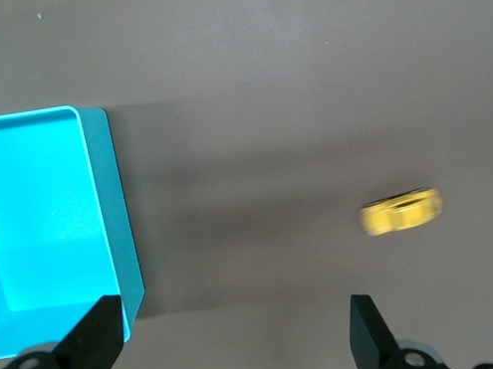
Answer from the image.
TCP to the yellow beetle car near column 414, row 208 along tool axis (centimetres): 37.9
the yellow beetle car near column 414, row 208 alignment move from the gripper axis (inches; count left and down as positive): -8.9, 1.8
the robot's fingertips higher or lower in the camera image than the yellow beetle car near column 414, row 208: lower
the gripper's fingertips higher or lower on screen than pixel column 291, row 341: higher
